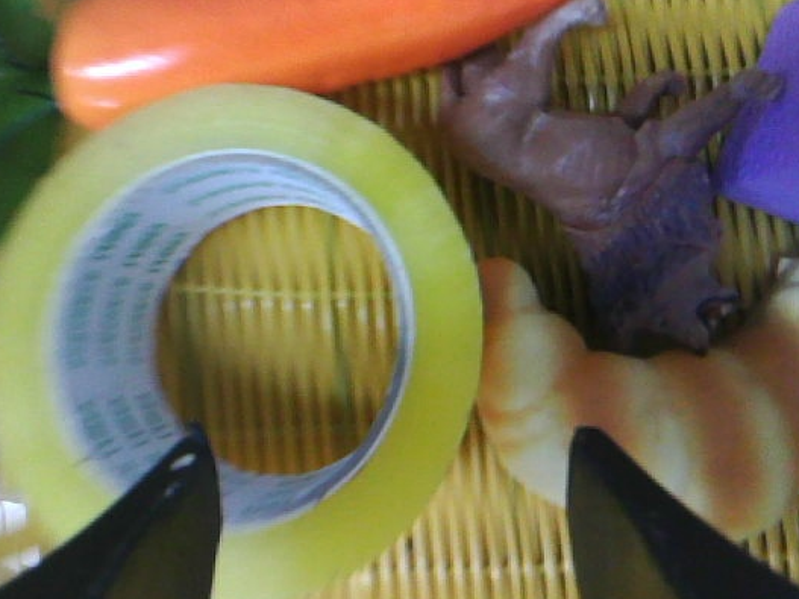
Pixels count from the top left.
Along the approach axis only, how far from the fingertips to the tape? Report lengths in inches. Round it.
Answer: 3 inches
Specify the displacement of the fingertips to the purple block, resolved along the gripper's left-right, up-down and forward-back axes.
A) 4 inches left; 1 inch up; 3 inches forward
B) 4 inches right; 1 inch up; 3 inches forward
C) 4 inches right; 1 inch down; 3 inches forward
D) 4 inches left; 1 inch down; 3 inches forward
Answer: B
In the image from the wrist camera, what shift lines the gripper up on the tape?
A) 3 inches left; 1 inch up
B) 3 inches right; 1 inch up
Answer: A
